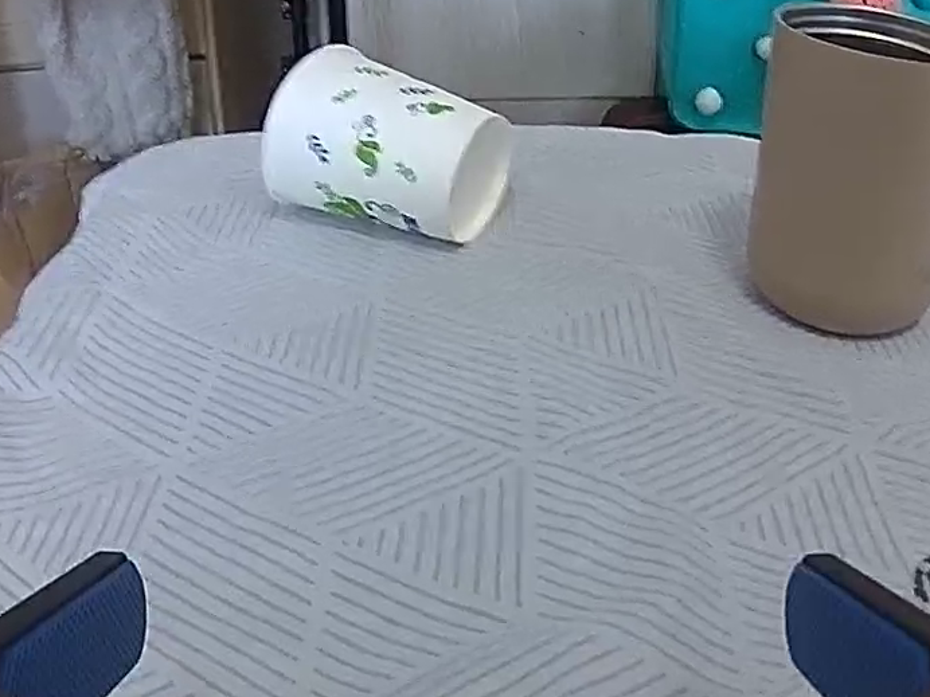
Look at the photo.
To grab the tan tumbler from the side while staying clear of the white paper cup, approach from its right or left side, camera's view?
right
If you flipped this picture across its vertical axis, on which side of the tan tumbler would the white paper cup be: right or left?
right
